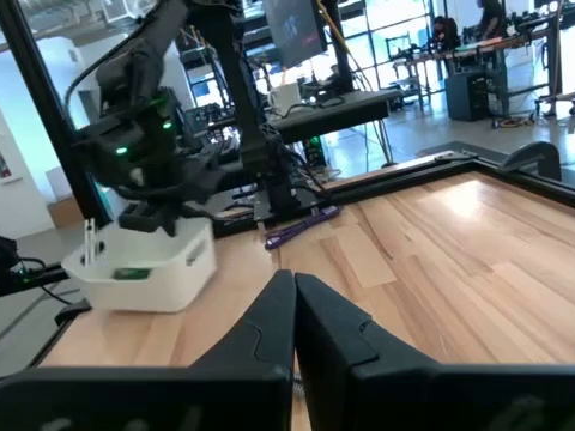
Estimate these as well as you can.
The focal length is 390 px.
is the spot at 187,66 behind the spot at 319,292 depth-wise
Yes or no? yes
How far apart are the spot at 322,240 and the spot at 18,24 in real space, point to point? 62.4 centimetres
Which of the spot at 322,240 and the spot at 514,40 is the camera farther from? the spot at 514,40
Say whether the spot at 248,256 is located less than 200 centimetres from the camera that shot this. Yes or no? yes
